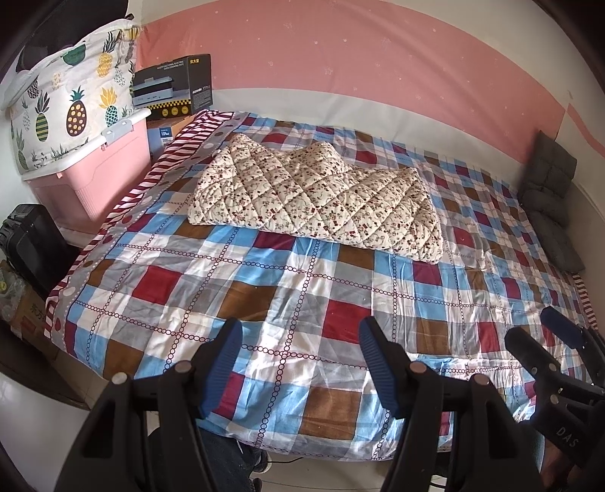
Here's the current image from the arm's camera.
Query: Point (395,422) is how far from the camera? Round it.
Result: 9 inches
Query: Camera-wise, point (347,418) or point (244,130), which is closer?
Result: Point (347,418)
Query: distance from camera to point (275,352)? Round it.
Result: 12 inches
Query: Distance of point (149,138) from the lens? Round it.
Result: 26 inches
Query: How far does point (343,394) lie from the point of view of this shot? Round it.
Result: 10 inches
